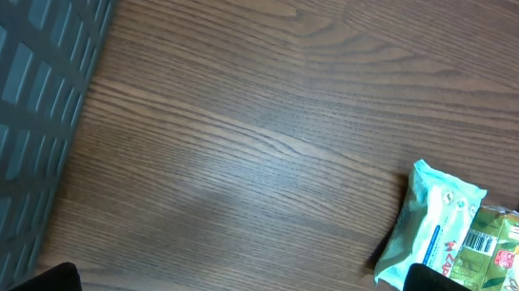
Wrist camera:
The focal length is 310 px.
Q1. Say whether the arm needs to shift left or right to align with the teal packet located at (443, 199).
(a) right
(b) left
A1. a

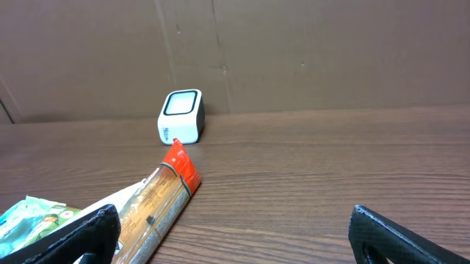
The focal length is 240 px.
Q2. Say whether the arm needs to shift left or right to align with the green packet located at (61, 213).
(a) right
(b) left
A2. b

